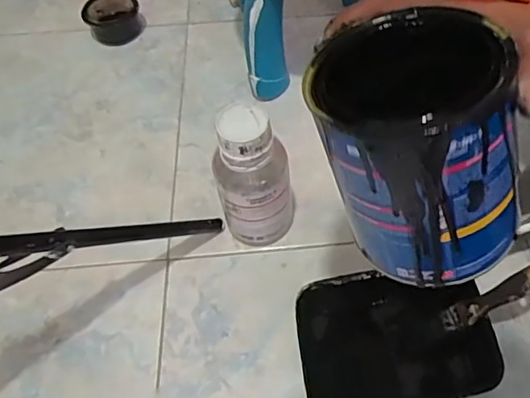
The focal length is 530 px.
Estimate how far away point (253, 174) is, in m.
0.503
